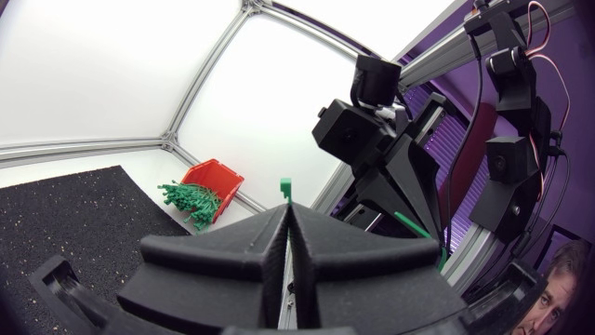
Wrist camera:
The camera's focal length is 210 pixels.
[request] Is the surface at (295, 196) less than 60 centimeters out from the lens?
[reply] no
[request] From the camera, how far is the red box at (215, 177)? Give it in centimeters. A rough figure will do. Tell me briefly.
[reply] Estimated at 74 centimeters.
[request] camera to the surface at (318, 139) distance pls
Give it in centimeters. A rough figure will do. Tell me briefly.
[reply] I'd estimate 18 centimeters.
